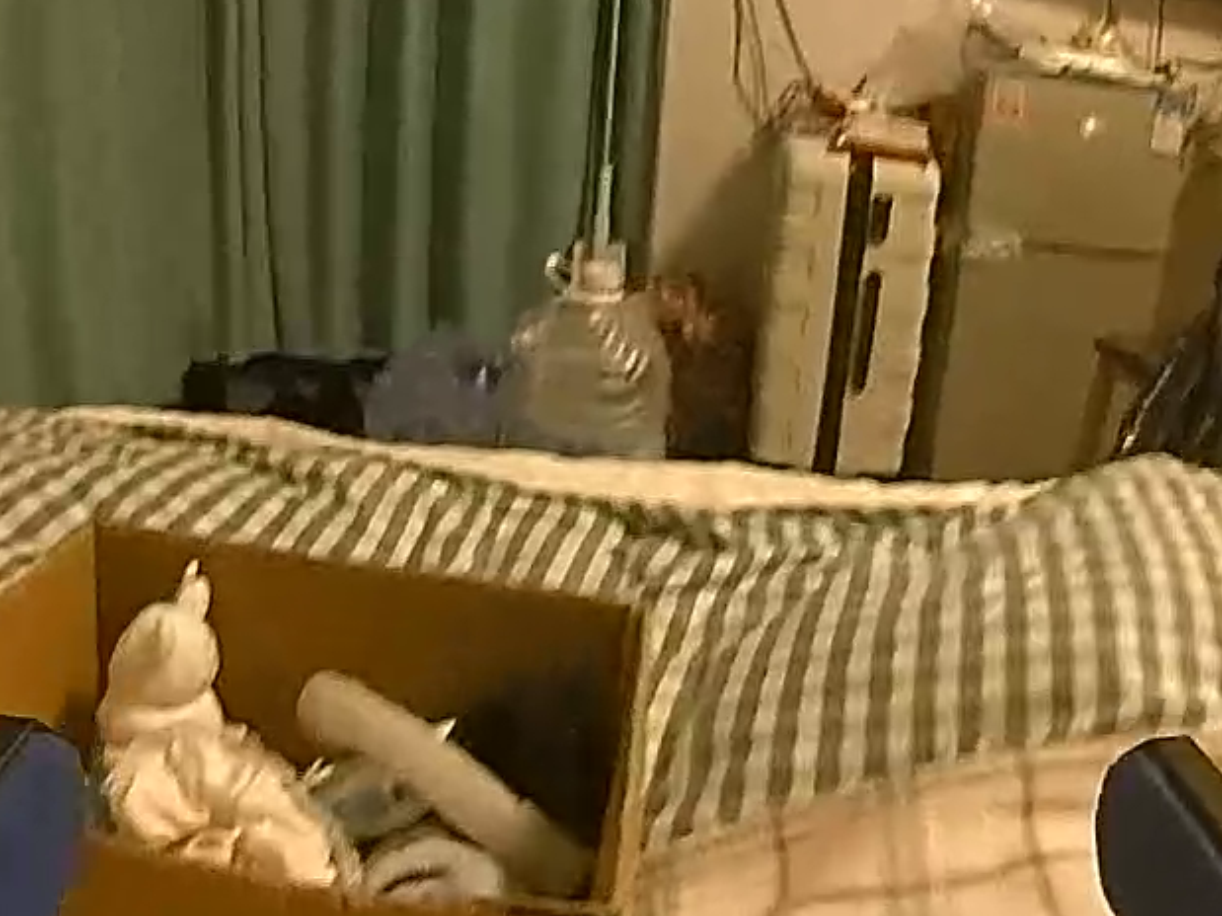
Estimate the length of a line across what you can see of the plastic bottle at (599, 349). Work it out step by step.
True span ≈ 24.1 cm
Edge pixels: (510, 345), (664, 352)
Span in the image = √((664 - 510)² + (352 - 345)²) = 154 px
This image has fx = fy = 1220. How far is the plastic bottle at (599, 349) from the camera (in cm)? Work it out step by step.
Distance = focal length · true span / span in the image = 1220 · 24.1 / 154 = 190.9 cm
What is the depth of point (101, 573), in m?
0.447
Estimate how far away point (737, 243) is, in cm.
245.7
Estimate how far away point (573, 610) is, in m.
0.444
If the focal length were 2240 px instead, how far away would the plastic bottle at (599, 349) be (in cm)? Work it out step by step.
Distance = focal length · true span / span in the image = 2240 · 24.1 / 154 = 350.5 cm
